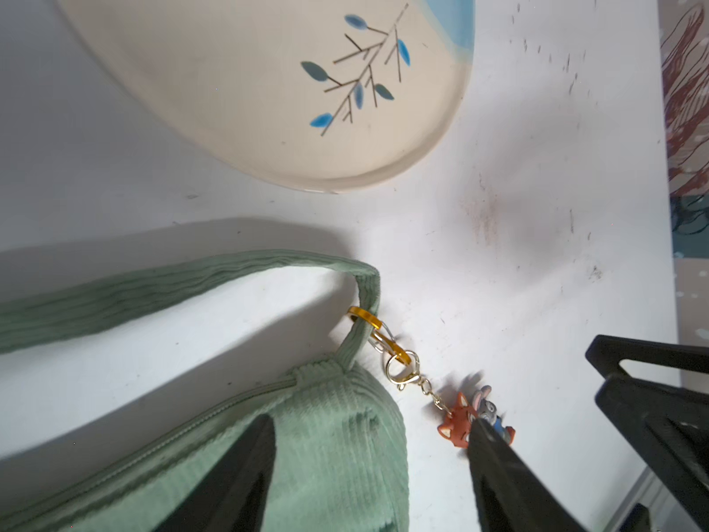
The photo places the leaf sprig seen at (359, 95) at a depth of 16.0 cm.
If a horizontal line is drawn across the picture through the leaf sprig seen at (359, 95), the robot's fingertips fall below it.
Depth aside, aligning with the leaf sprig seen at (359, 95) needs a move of 0.8 cm left and 8.9 cm up.
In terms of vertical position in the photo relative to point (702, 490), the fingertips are further up.
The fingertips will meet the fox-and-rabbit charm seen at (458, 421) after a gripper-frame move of 5.6 cm right, 9.0 cm down and 6.9 cm forward.
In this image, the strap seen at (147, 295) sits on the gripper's left.
